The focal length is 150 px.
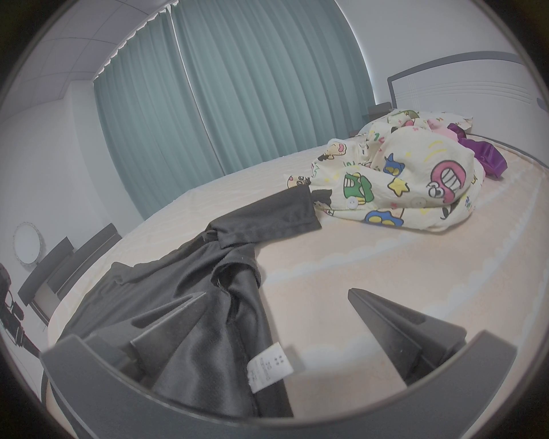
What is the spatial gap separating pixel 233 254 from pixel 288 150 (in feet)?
4.696

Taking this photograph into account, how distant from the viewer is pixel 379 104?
3.146 ft

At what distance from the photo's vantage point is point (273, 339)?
8.8 cm

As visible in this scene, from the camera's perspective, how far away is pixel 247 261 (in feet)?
0.455

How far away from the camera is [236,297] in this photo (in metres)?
0.119

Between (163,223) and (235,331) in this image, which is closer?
(235,331)

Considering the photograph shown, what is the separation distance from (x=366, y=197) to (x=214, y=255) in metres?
0.198

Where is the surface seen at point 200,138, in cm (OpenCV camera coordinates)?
(-76.0, -84.0, 132.6)

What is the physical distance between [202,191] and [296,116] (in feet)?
3.576

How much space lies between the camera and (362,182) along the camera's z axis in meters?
0.159

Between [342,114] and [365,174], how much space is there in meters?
1.517

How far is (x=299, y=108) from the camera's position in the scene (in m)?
1.163

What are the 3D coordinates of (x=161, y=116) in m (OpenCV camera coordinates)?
(-1.245, -1.141, 1.176)

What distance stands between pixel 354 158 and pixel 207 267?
26.1 cm

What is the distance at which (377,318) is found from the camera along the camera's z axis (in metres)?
0.056

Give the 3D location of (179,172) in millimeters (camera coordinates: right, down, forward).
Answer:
(-1112, -555, 1516)

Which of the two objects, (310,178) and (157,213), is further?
(157,213)

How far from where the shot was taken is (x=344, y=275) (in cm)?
11.5

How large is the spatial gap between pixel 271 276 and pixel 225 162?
5.093 feet

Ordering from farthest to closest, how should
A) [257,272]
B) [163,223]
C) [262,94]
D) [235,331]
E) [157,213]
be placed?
[262,94] → [157,213] → [163,223] → [257,272] → [235,331]

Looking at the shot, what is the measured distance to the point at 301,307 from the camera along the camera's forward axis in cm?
10.4

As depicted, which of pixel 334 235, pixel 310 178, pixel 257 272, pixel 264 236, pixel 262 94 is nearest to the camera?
pixel 257 272

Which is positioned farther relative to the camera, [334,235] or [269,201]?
[269,201]
